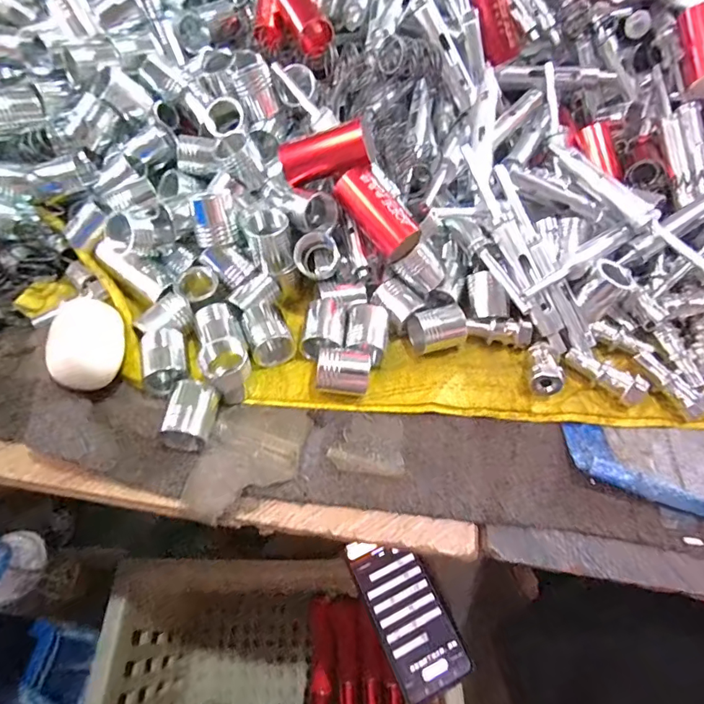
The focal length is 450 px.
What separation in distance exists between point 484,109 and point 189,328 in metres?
0.276

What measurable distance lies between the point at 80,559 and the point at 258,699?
1.154 feet

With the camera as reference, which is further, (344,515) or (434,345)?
(434,345)

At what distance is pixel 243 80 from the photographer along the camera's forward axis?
1.119ft

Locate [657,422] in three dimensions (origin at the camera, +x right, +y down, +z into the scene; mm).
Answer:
(202, 47, 301)

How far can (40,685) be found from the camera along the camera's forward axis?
421 millimetres

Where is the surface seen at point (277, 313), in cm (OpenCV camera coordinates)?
(-5.1, -2.6, 30.8)

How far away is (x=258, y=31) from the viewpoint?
0.401 metres

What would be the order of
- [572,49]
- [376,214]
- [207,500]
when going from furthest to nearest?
[572,49], [376,214], [207,500]

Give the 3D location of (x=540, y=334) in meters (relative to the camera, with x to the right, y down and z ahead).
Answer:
(0.132, -0.012, 0.319)

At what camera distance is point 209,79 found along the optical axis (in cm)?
35.5

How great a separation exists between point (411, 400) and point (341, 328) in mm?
67

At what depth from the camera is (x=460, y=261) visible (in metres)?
0.345

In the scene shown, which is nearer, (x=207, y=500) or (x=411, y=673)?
(x=207, y=500)

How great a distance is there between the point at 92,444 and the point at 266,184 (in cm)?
21.4

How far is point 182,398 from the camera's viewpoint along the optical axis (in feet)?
0.874

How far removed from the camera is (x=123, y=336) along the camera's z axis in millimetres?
293

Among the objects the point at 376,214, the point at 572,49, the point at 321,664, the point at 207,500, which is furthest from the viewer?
the point at 321,664

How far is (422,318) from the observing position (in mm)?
308

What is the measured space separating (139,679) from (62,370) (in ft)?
1.446

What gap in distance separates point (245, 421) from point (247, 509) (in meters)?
0.055

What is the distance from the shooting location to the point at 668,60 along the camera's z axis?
412 mm
